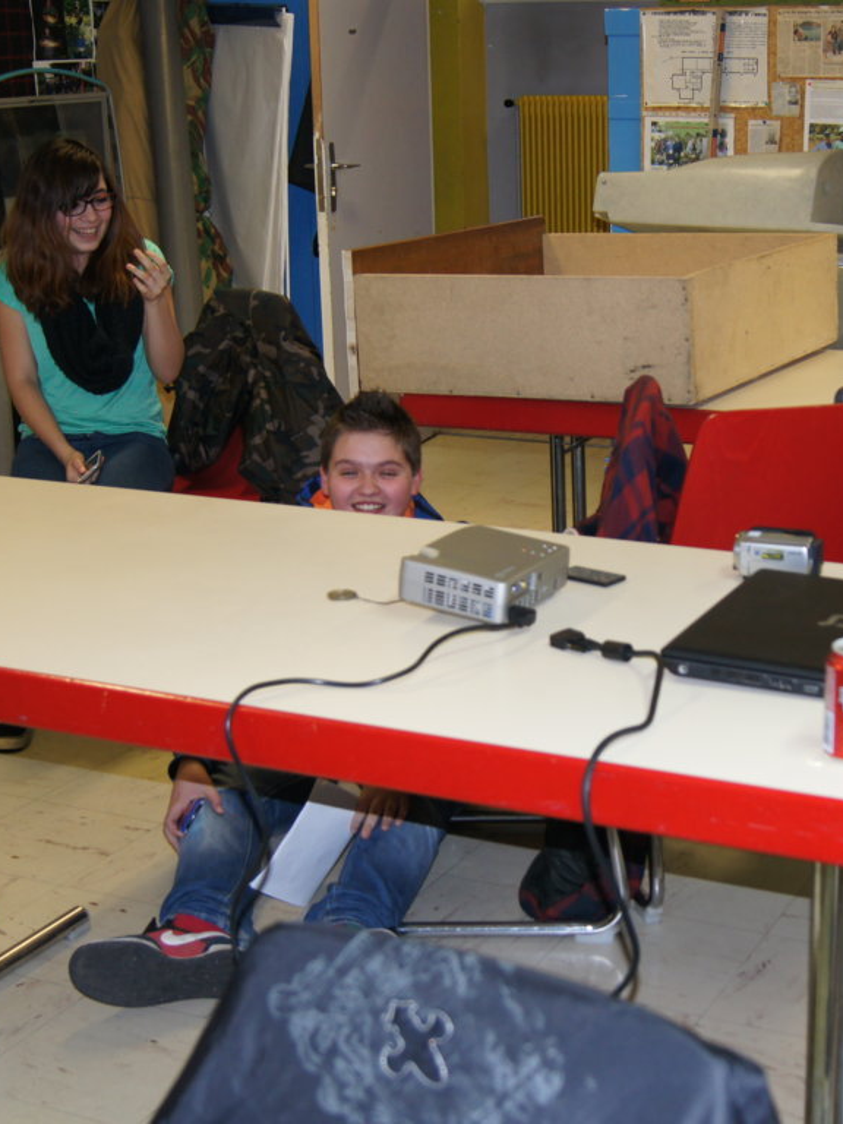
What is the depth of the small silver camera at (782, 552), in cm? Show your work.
Endpoints: (732, 551), (823, 548)
Real size: about 11.3 cm
Size in the image = sqrt((823 - 732)^2 + (551 - 548)^2) = 91 px
Focal length: about 1680 px
Depth = focal length * real size / size in the image = 1680 * 11.3 / 91 = 208.6 cm
